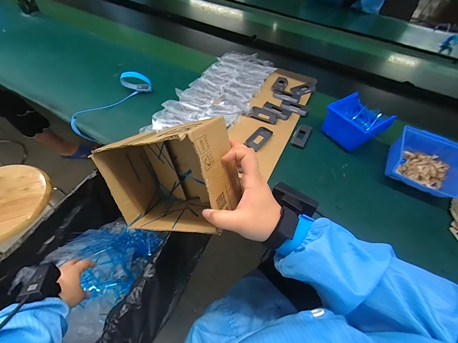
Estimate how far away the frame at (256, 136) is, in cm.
54.2
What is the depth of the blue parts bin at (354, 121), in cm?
55.0
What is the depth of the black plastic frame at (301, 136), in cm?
55.4
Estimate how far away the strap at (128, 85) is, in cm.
58.2
